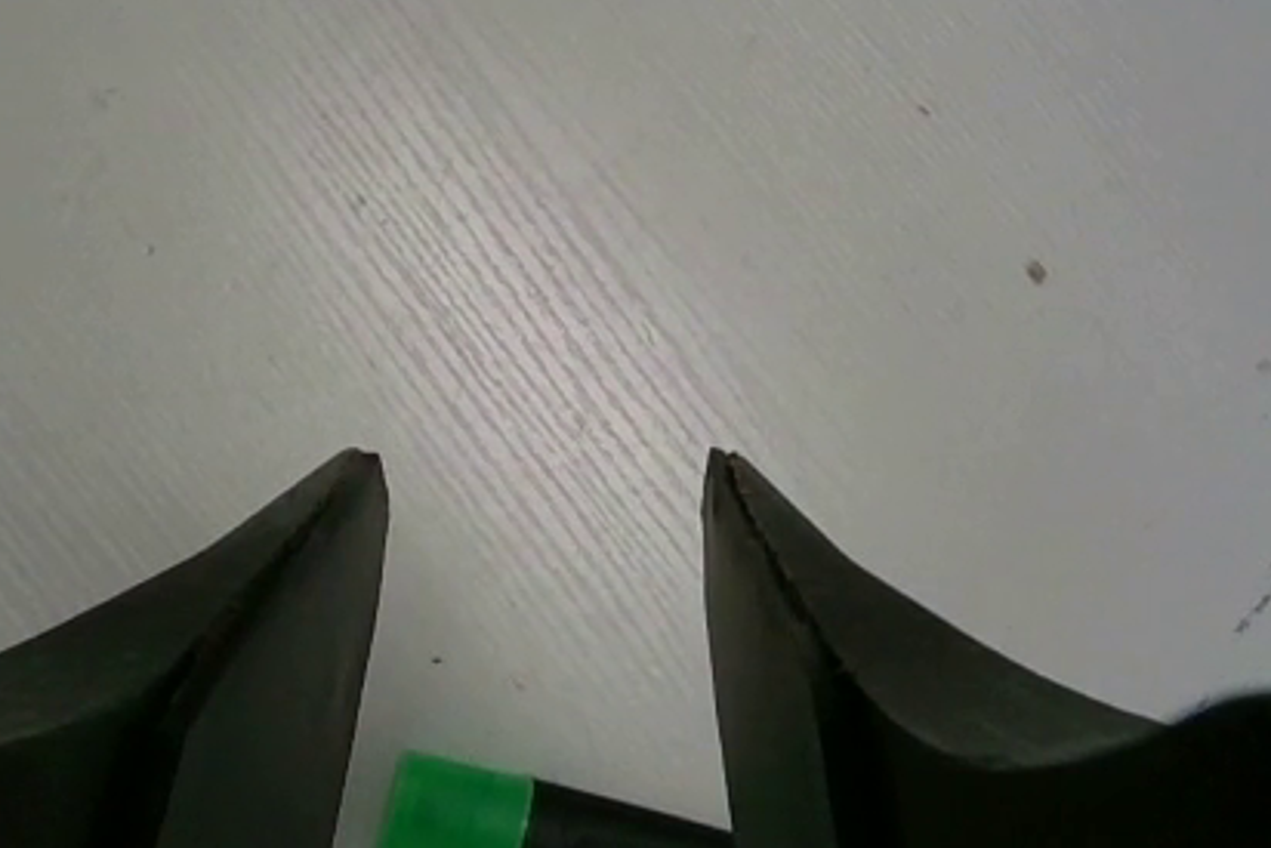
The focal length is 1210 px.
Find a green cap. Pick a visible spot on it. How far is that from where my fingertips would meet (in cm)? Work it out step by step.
Where the fingertips would meet: pixel (541, 483), depth ~ 14.9 cm
Green cap: pixel (458, 821), depth ~ 28.0 cm
Ahead = object depth - fingertip depth = 28.0 - 14.9 = 13.1 cm
Right of the fingertips ~ -2.5 cm
Down from the fingertips ~ 9.4 cm
Total distance = sqrt(ahead**2 + right**2 + down**2) = sqrt(13.1**2 + (-2.5)**2 + 9.4**2) = 16.3 cm
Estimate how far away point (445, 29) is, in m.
0.325
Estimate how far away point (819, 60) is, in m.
0.340
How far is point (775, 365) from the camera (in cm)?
32.4
